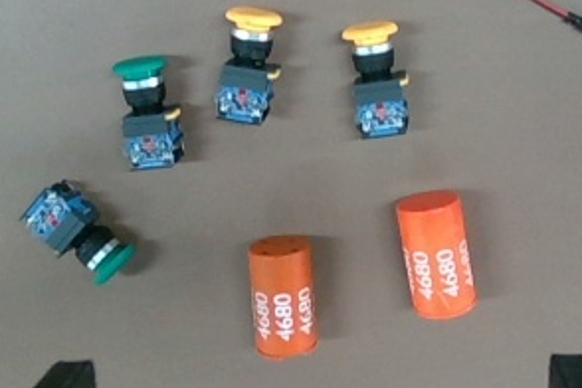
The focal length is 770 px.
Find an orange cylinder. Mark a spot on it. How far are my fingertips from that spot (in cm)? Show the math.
Where the fingertips would meet: at (328, 375), depth ≈ 16.4 cm
Orange cylinder: at (280, 260), depth ≈ 54.2 cm
Forward = object depth − fingertip depth = 54.2 − 16.4 = 37.8 cm
Right of the fingertips ≈ -5.8 cm
Down from the fingertips ≈ 6.1 cm
Total distance = √(forward² + right² + down²) = √(37.8² + (-5.8)² + 6.1²) = 38.7 cm
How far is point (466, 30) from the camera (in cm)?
54.9
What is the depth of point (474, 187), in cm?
56.9
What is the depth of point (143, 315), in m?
0.598
